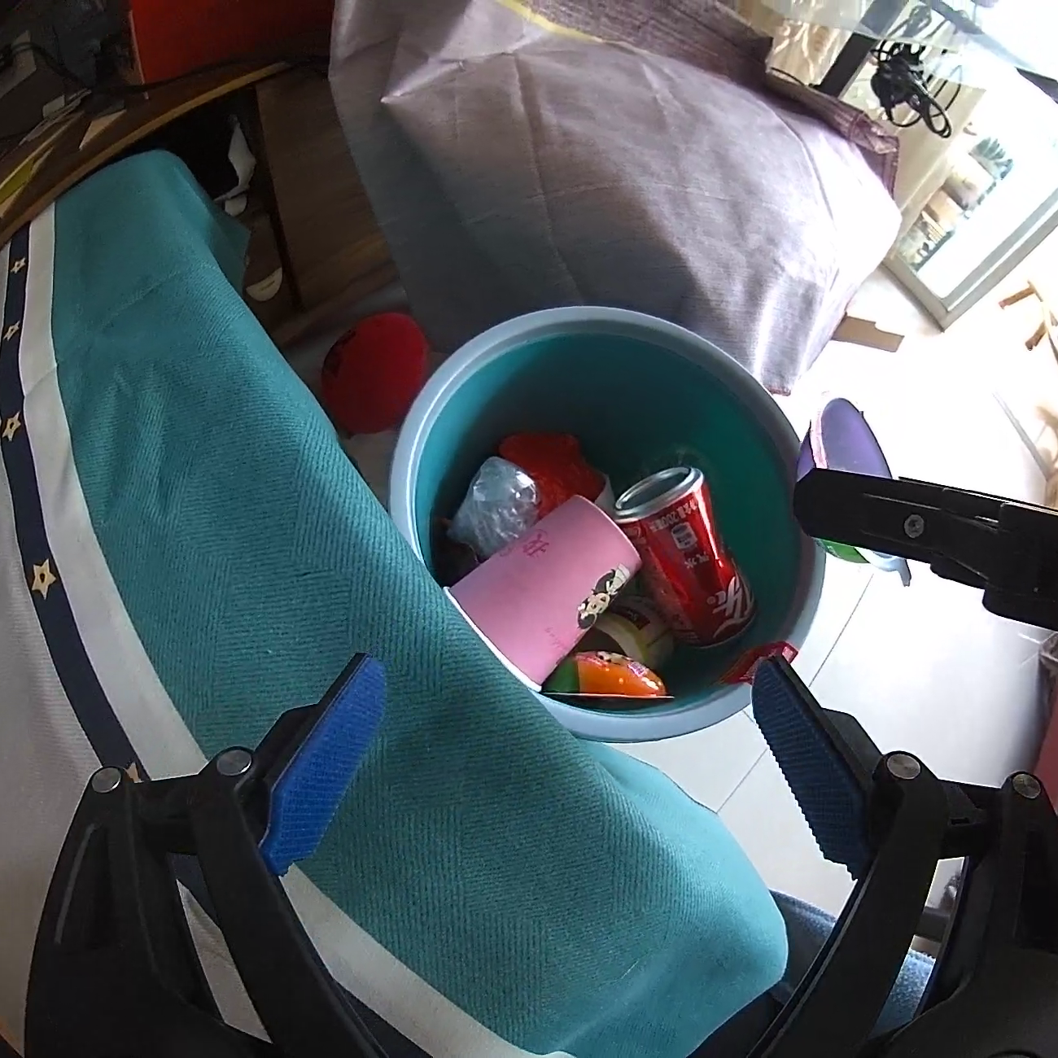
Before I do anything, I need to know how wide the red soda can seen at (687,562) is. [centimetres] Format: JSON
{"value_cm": 5}

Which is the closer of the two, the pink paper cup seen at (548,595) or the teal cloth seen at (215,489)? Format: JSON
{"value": "teal cloth"}

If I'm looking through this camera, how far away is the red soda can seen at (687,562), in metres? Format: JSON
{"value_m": 0.26}

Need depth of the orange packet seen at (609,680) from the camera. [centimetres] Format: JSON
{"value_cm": 24}

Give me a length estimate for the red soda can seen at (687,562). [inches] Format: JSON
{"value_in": 4}

